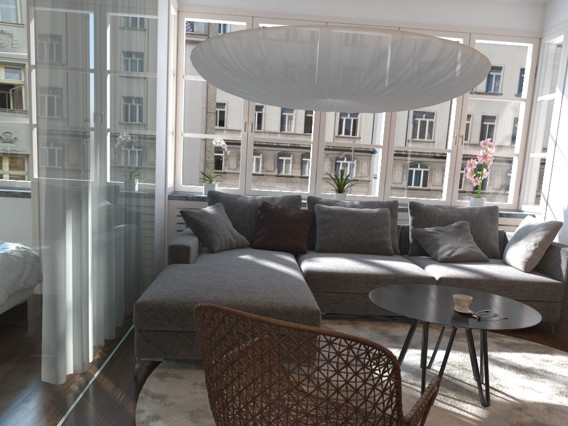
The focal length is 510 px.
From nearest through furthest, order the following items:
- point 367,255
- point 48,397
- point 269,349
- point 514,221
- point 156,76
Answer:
point 269,349 < point 48,397 < point 156,76 < point 367,255 < point 514,221

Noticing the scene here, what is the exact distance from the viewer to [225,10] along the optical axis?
486 cm

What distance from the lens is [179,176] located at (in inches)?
196

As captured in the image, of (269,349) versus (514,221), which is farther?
(514,221)

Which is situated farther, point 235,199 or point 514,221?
point 514,221

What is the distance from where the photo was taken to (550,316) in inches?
147

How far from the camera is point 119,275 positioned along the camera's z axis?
3.00 m

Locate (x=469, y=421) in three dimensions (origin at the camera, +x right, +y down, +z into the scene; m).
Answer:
(0.85, 0.96, 2.29)

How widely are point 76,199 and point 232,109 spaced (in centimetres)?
6055

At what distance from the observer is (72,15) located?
213 centimetres

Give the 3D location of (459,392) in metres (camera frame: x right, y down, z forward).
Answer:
(0.91, 0.94, 2.60)

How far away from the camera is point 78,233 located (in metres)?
2.25

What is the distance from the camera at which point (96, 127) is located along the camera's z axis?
2484 mm

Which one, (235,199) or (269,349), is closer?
(269,349)

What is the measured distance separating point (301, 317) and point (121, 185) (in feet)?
4.31

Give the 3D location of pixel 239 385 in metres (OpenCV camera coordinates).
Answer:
(-0.13, 0.50, 1.45)

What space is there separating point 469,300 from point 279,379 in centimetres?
142

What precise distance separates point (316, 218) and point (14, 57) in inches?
117

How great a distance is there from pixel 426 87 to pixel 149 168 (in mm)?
2222

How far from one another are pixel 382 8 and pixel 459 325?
3.63m

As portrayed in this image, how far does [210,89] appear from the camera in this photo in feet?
199

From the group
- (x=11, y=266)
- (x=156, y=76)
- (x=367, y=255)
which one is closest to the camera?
(x=11, y=266)

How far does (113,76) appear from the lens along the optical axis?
2754 millimetres
